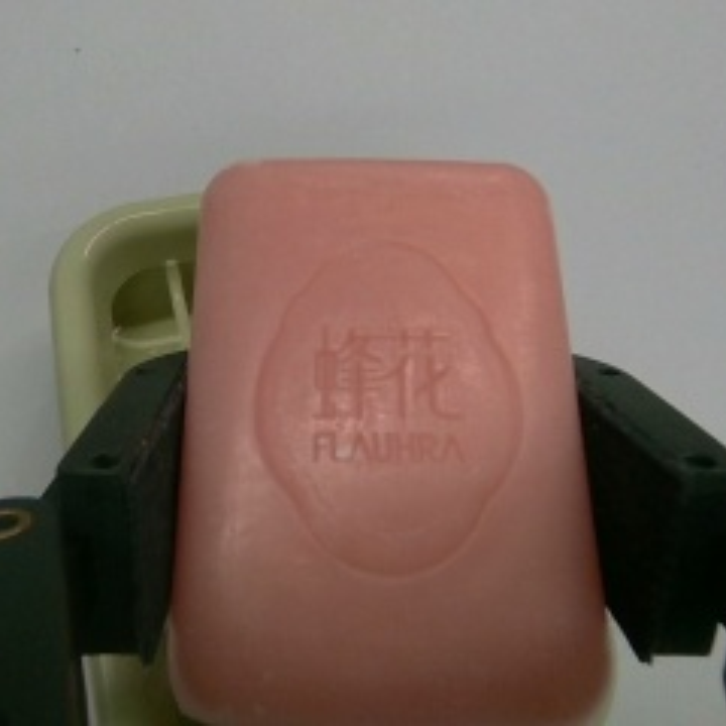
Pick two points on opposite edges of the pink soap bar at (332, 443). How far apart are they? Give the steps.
Real span ≈ 4.9 cm
Edge pixels: (186, 443), (579, 443)
Span in the image = 579 − 186 = 393 px
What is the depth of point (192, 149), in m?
0.192
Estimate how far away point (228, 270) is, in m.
0.087
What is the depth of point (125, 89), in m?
0.201
